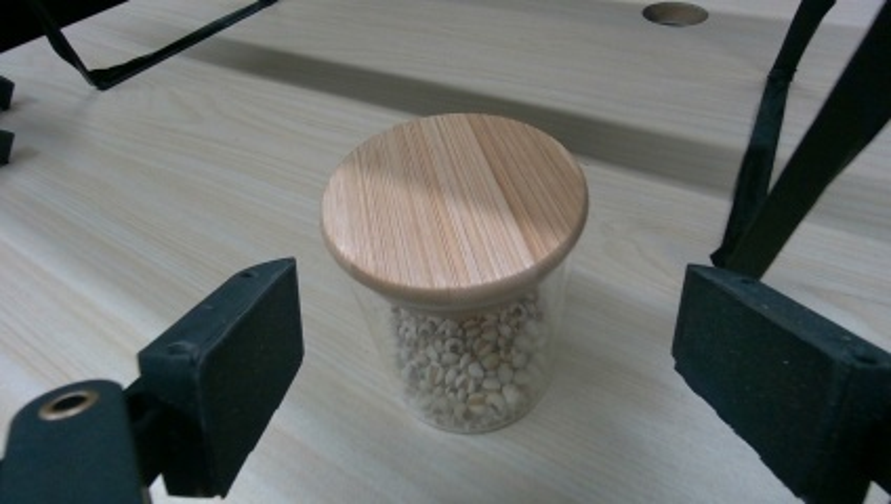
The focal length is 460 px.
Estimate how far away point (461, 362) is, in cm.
12.5
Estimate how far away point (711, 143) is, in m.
0.25
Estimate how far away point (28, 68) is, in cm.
40.6
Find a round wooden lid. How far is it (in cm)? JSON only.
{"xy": [459, 284], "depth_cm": 9.5}
